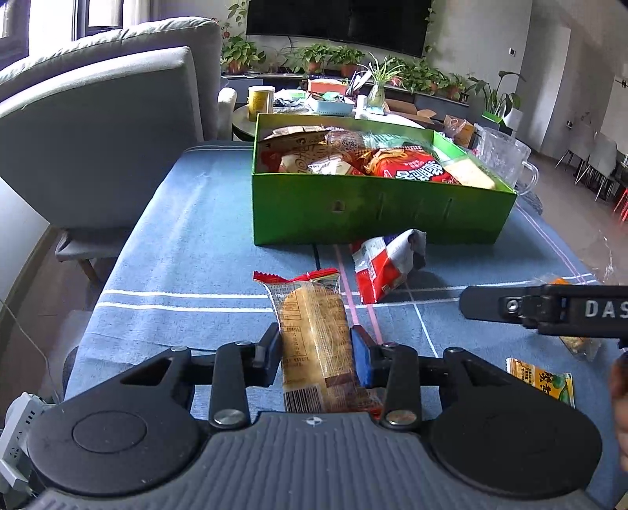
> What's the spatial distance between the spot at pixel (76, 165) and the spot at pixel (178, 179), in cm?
35.6
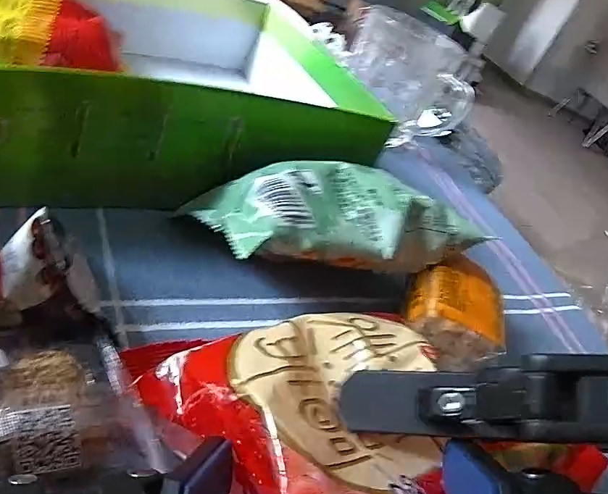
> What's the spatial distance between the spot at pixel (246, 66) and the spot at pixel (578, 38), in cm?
450.1
